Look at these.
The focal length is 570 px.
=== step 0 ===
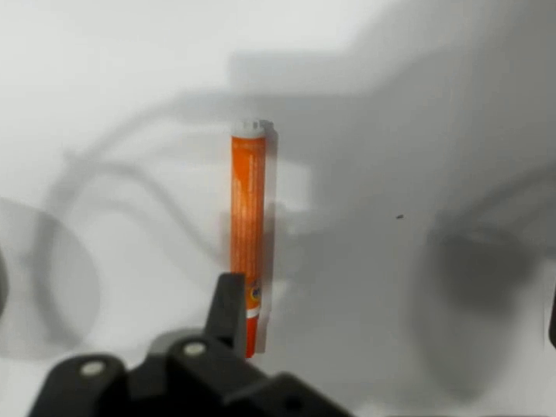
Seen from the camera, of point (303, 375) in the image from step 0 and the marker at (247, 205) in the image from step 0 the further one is point (303, 375) in the image from step 0.
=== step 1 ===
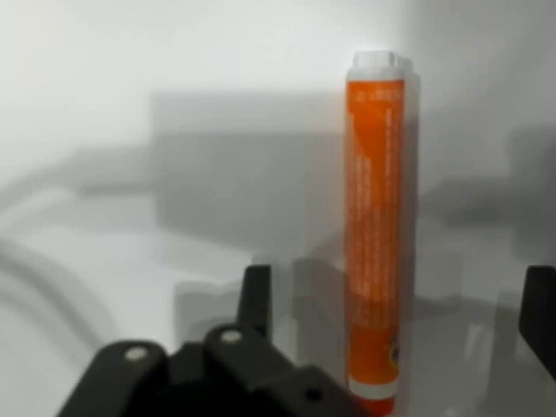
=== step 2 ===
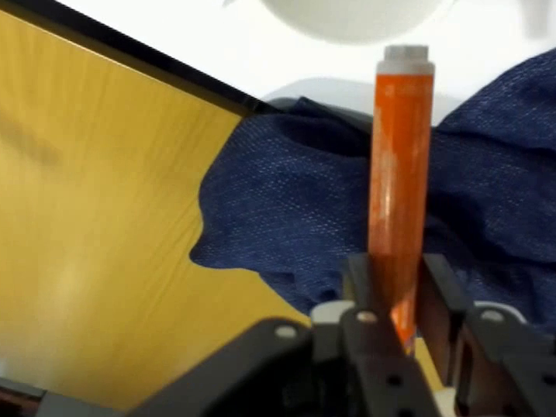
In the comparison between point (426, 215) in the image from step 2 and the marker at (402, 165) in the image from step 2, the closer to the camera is the marker at (402, 165) in the image from step 2.
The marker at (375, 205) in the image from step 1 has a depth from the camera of 0.161 metres.
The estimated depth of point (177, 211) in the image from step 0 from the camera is 0.297 metres.
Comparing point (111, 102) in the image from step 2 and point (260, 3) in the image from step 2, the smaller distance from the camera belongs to point (260, 3) in the image from step 2.
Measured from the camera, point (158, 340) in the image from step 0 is 0.323 metres away.
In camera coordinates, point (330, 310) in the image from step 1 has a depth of 0.183 metres.
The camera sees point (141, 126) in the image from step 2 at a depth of 0.521 metres.
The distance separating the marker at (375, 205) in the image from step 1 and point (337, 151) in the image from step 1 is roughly 0.021 metres.
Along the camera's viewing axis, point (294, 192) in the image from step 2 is 0.405 metres out.
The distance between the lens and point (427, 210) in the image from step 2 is 0.447 metres.
